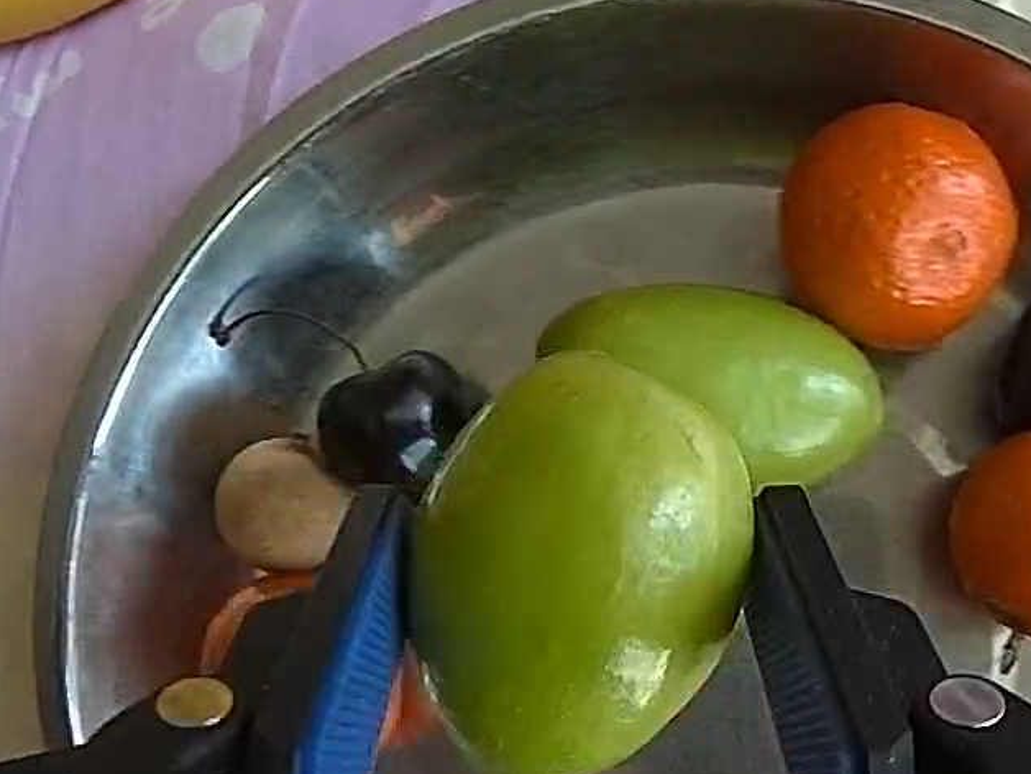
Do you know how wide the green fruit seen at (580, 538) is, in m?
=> I'd say 0.037 m.
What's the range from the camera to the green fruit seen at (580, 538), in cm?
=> I'd estimate 10.0 cm.
